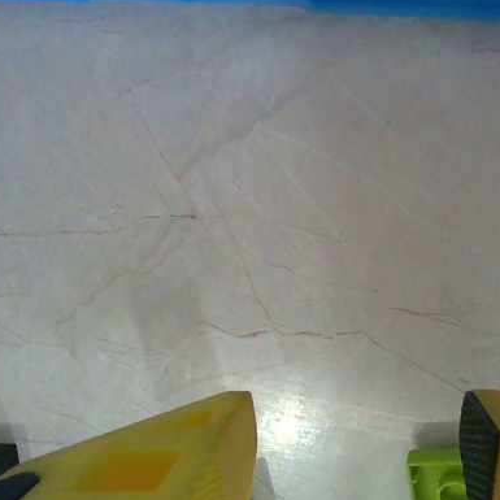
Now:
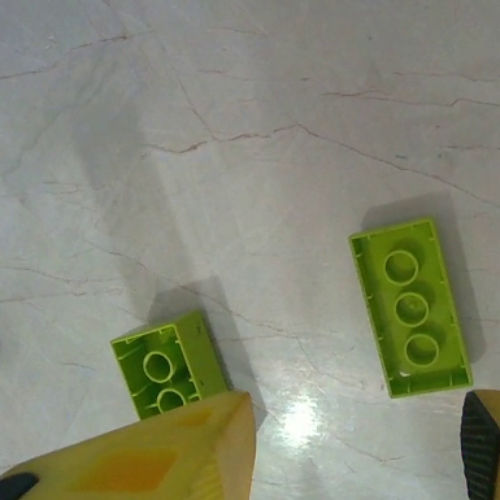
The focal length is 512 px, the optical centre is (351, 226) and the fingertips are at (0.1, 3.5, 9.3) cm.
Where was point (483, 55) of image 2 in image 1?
out of view
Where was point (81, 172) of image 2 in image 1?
[135, 335]
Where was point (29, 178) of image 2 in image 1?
[81, 332]
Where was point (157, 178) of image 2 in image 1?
[213, 356]
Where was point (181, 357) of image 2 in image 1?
out of view
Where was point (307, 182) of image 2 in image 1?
[365, 388]
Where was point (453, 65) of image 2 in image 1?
out of view
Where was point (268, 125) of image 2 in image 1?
[332, 327]
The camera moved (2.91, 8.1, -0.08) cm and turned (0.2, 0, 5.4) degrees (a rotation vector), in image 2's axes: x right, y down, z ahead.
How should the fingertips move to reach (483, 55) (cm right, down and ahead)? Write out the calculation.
Same point in image 1: out of view, so can't triangulate
Depth ~ 18.2 cm
Right of the camera = (x - centre x) * depth / focal length = (483 - 351) * 18.2 / 512 = 4.7 cm
Down from the camera = (y - centre y) * depth / focal length = (55 - 226) * 18.2 / 512 = -6.1 cm
From the fingertips = (right, down, depth) - fingertips = (4.7, -6.1, 18.2) - (0.1, 3.5, 9.3) = (4.6, -9.6, 8.9) cm
Would closing now pinch that exact spot? no
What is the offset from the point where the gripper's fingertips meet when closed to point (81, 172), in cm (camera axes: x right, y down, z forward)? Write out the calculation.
Same point in image 1: (135, 335)
Lens distortion: small
With the camera's turn undone = (135, 335) rotated by (-0.2, 0, -5.4) degrees = (146, 357)
Disparity in y = 357 - 172 = 185 px
Pixels from centre = 357 - 226 = 131 px
Depth = (focal length * move down - pixels from centre * move ahead) / disparity = (512 * 8.1 - 131 * (-0.08)) / 185 = (4147.2 - (-10.48)) / 185 = 4157.68 / 185 = 22.5 cm
Right of the camera = (x - centre x) * depth / focal length = (81 - 351) * 22.5 / 512 = -11.9 cm
Down from the camera = (y - centre y) * depth / focal length = (172 - 226) * 22.5 / 512 = -2.4 cm
From the fingertips = (right, down, depth) - fingertips = (-11.9, -2.4, 22.5) - (0.1, 3.5, 9.3) = (-12.0, -5.9, 13.2) cm
Would closing now pinch that exact spot? no
